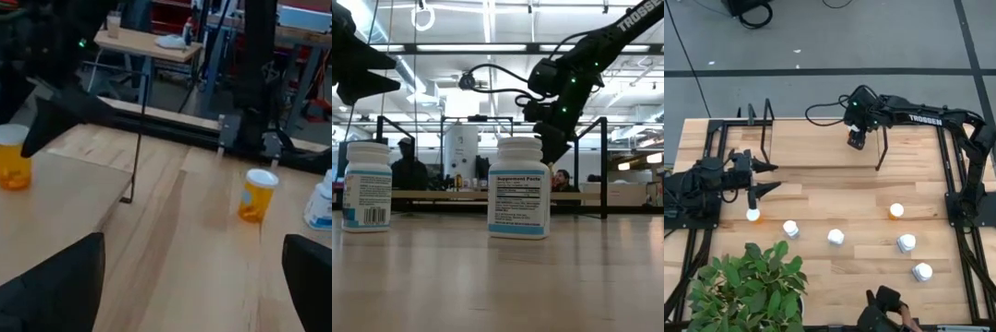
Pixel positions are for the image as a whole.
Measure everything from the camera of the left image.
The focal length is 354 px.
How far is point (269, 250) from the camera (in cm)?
46.0
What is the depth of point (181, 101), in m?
3.250
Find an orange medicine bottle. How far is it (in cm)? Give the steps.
Location: (11, 157)
Edge pixels: (7, 124), (13, 190)
Span in pixels = √((13 − 7)² + (190 − 124)²) = 66 px
True span ≈ 7.6 cm
Depth = focal length × true span / span in pixels = 354 × 7.6 / 66 = 40.8 cm
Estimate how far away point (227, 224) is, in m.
0.498
